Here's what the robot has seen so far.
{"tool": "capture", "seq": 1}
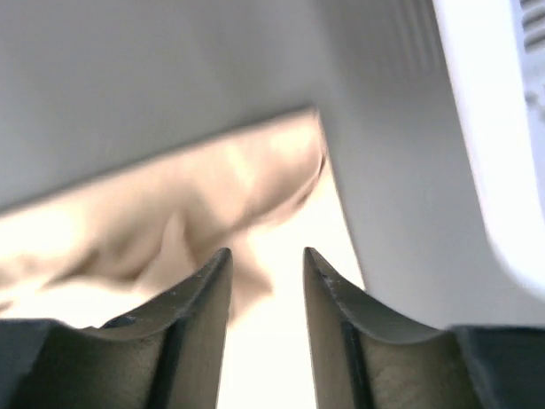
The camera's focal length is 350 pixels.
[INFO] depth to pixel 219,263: 12.0 centimeters
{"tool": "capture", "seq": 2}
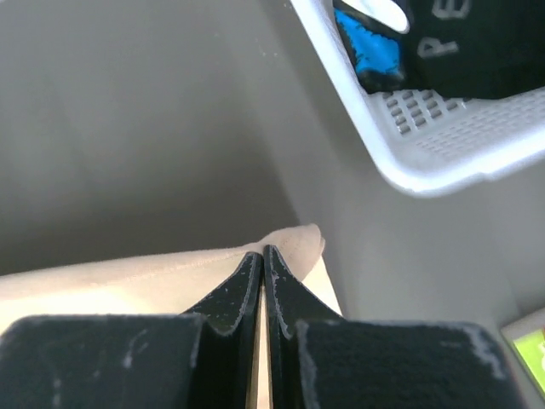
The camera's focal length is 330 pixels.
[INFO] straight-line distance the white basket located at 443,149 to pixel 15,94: 46.5 centimeters
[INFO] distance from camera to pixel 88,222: 38.9 centimeters
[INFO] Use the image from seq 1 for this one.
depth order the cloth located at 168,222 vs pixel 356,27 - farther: the cloth located at 168,222
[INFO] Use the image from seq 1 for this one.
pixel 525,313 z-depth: 24.5 centimeters
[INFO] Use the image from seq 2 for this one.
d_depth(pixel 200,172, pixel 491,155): 13.8 centimeters
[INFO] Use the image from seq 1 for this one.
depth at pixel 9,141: 20.2 centimeters
